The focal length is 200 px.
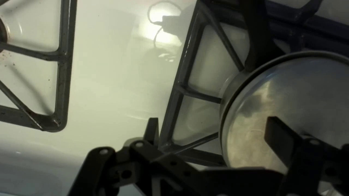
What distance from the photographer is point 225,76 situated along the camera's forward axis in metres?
0.304

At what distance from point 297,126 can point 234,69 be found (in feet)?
0.440

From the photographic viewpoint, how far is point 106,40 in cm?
26.2

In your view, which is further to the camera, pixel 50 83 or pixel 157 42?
pixel 50 83

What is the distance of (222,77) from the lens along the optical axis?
1.001ft

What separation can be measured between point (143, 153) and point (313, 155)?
8.5 centimetres

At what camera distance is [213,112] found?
1.001ft

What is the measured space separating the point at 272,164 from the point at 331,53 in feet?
0.382

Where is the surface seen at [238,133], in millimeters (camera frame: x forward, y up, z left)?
(193, -34, -60)

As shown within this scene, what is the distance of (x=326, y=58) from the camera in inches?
6.93

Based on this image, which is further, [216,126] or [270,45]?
[216,126]

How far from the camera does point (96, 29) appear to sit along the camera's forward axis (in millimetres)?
258

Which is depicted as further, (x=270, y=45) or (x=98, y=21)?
(x=98, y=21)

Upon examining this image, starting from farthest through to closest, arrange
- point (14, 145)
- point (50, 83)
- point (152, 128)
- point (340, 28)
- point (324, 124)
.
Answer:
point (14, 145) > point (50, 83) > point (340, 28) > point (324, 124) > point (152, 128)

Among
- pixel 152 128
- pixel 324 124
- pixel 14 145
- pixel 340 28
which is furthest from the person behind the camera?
pixel 14 145

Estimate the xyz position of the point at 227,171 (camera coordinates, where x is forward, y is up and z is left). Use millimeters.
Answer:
(96, -34, -25)

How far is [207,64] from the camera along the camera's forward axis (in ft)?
0.952

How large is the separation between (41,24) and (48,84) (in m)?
0.083

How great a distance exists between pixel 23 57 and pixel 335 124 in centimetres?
39.2

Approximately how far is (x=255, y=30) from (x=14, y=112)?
0.345m

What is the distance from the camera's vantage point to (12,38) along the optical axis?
0.279 meters

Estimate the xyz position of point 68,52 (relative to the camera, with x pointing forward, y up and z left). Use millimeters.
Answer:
(263, 62, 142)

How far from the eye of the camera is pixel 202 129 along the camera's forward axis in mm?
315
